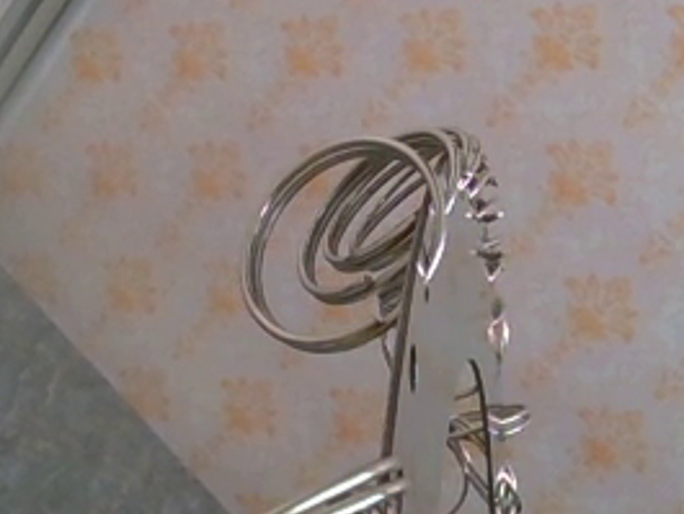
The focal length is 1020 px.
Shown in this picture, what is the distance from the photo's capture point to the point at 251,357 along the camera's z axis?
0.806m

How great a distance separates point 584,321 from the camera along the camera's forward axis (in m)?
0.712

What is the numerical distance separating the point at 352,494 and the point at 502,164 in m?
0.656

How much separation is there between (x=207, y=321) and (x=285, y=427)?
0.345 ft

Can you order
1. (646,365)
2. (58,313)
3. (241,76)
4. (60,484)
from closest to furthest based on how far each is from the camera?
1. (60,484)
2. (646,365)
3. (241,76)
4. (58,313)

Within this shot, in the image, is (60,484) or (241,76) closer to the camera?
(60,484)

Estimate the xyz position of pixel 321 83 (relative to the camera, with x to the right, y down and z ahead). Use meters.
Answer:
(-0.015, -0.130, 0.765)

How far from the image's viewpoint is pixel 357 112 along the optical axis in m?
0.757

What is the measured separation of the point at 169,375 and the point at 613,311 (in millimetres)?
360

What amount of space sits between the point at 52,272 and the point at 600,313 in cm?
45.7

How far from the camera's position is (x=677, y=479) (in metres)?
0.698

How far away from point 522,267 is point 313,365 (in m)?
0.181

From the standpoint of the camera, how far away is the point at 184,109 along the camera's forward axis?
0.809 metres

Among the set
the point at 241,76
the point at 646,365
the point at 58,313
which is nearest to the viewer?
the point at 646,365

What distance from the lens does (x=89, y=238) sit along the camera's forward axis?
85.2 centimetres

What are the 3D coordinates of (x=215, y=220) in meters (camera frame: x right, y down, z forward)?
(-0.100, -0.029, 0.808)

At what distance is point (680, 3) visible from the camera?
2.200 feet

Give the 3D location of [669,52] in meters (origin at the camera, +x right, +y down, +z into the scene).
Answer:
(0.220, -0.137, 0.676)

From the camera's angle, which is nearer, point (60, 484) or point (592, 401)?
point (60, 484)

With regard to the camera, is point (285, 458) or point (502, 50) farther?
point (285, 458)

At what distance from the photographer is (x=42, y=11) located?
818 millimetres

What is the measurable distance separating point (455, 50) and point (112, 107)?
29.0 centimetres

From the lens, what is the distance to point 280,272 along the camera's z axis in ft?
2.585
